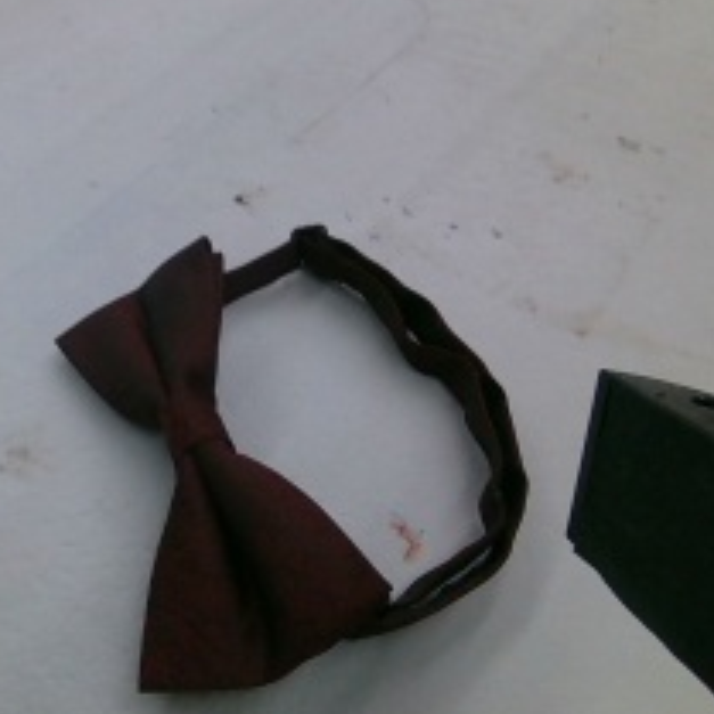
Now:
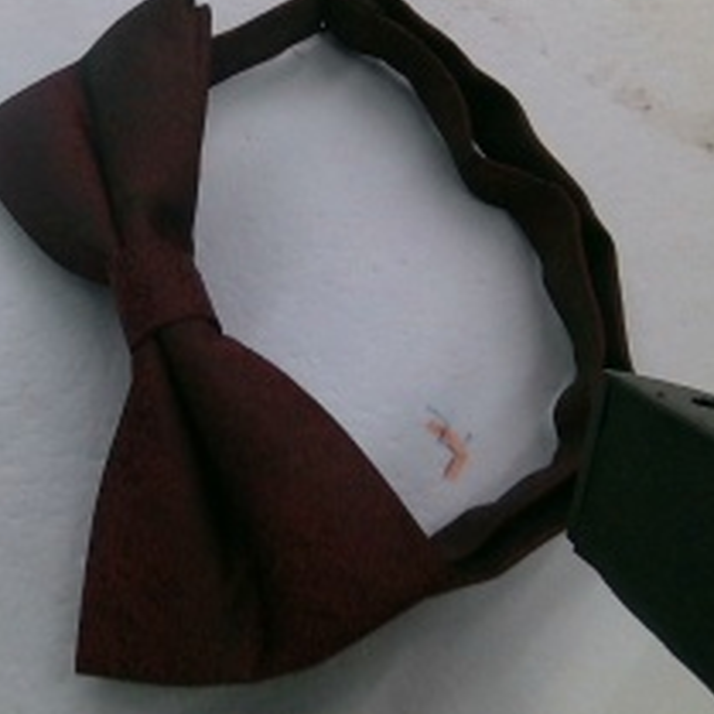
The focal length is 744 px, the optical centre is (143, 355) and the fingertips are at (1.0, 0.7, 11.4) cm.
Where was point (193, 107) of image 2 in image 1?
[213, 312]
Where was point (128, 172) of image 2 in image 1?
[171, 353]
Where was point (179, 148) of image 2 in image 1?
[204, 337]
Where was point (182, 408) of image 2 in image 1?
[210, 495]
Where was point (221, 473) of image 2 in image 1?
[237, 538]
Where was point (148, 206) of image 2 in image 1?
[184, 373]
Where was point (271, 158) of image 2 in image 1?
[271, 350]
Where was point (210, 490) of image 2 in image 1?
[230, 552]
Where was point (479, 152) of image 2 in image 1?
[414, 338]
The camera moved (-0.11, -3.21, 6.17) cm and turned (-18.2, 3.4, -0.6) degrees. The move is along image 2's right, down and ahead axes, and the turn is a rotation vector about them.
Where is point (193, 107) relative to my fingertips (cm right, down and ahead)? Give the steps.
Match in image 1: (213, 312)
Lens distortion: small
Corrected for the turn = (213, 312) rotated by (18.2, -3.4, 0.6) degrees = (174, 63)
Parallax in y = 63 - 107 = -44 px
Pixels from centre = 63 - 355 = -292 px
Depth = (focal length * move down - pixels from centre * move ahead) / parallax = (744 * (-3.21) - (-292) * 6.17) / (-44) = (-2388.24 - (-1801.64)) / (-44) = -586.6 / (-44) = 13.3 cm
Right of the camera = (x - centre x) * depth / focal length = (193 - 143) * 13.3 / 744 = 0.9 cm
Down from the camera = (y - centre y) * depth / focal length = (107 - 355) * 13.3 / 744 = -4.4 cm
From the fingertips = (right, down, depth) - fingertips = (0.9, -4.4, 13.3) - (1.0, 0.7, 11.4) = (-0.1, -5.1, 1.9) cm
Between the fingers? no
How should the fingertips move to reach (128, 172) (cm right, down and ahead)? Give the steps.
Match in image 1: (171, 353)
Lens distortion: small
Corrected for the turn = (171, 353) rotated by (18.2, -3.4, 0.6) degrees = (128, 108)
Parallax in y = 108 - 172 = -64 px
Pixels from centre = 108 - 355 = -247 px
Depth = (focal length * move down - pixels from centre * move ahead) / parallax = (744 * (-3.21) - (-247) * 6.17) / (-64) = (-2388.24 - (-1523.99)) / (-64) = -864.25 / (-64) = 13.5 cm
Right of the camera = (x - centre x) * depth / focal length = (128 - 143) * 13.5 / 744 = -0.3 cm
Down from the camera = (y - centre y) * depth / focal length = (172 - 355) * 13.5 / 744 = -3.3 cm
From the fingertips = (right, down, depth) - fingertips = (-0.3, -3.3, 13.5) - (1.0, 0.7, 11.4) = (-1.3, -4.0, 2.1) cm
Between the fingers? no
